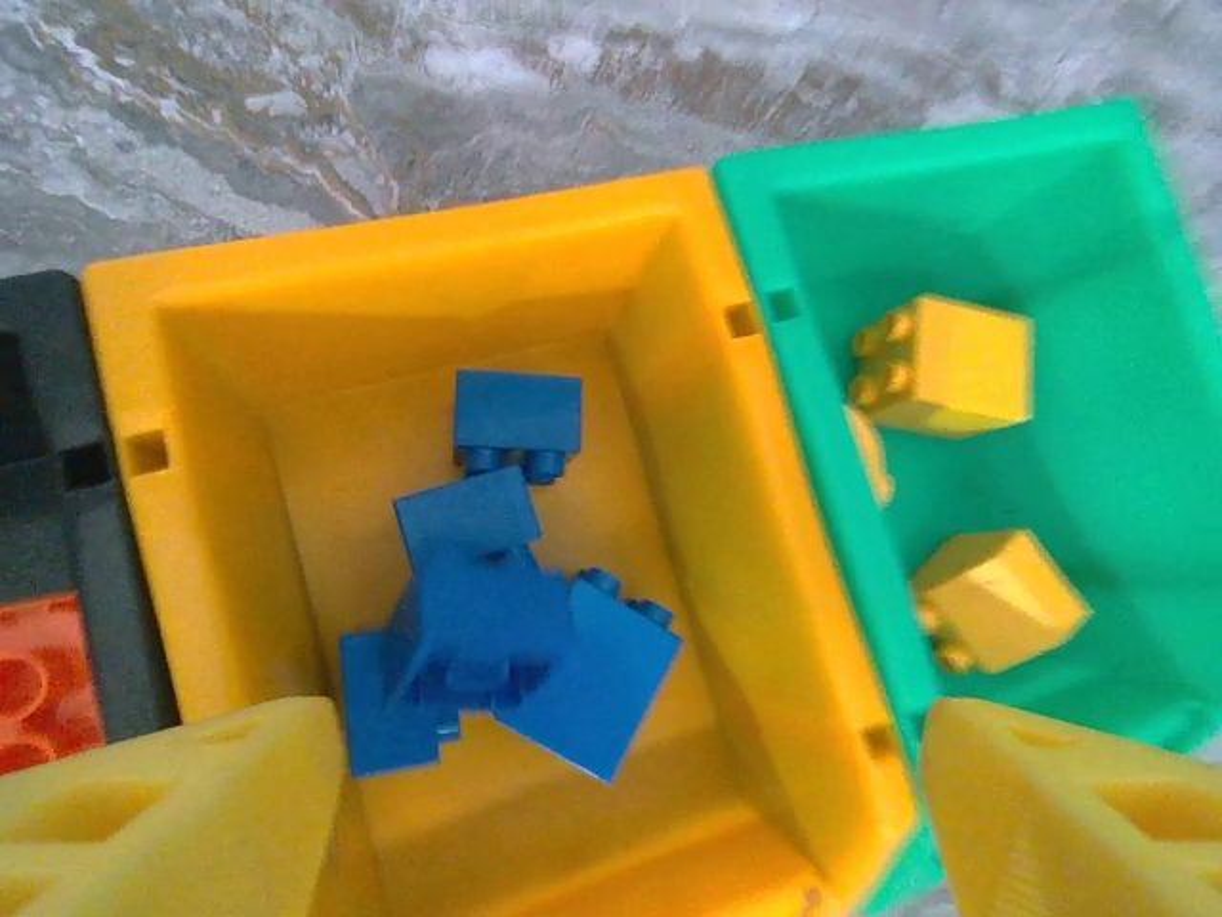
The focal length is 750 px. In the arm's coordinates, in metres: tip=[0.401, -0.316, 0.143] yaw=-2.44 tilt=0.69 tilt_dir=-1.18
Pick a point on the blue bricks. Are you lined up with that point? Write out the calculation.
Blue bricks: pixel (487, 612)
Where the gripper would land if it went straight down: (548, 687)
Gap right in the image ~ -0.014 m
Gap up in the image ~ 0.016 m
Image right, in the arm's axes = (cos(yaw), sin(yaw)) = (cos(-2.44), sin(-2.44)) = (-0.764, -0.645)
Image up, in the arm's axes = (-sin(yaw), cos(yaw)) = (0.645, -0.764)
Move = gap right * image right + gap up * image up = -0.014 * (-0.764, -0.645) + 0.016 * (0.645, -0.764) = (0.021, -0.003) m
Target = tip + move = (0.401, -0.316) + (0.021, -0.003) = (0.422, -0.319) m
Distance to move = sqrt(0.021**2 + (-0.003)**2) = 0.021 m
Lined up (within 0.02 m)? 0.021 >= 0.02, so no
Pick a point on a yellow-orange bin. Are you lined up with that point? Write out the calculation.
Yellow-orange bin: pixel (212, 306)
Where the gripper would land if it went straight down: (548, 687)
Gap right in the image ~ -0.066 m
Gap up in the image ~ 0.069 m
Image right, in the arm's axes = (cos(yaw), sin(yaw)) = (cos(-2.44), sin(-2.44)) = (-0.764, -0.645)
Image up, in the arm's axes = (-sin(yaw), cos(yaw)) = (0.645, -0.764)
Move = gap right * image right + gap up * image up = -0.066 * (-0.764, -0.645) + 0.069 * (0.645, -0.764) = (0.095, -0.010) m
Target = tip + move = (0.401, -0.316) + (0.095, -0.010) = (0.496, -0.326) m
Distance to move = sqrt(0.095**2 + (-0.010)**2) = 0.096 m
Lined up (within 0.02 m)? 0.096 >= 0.02, so no
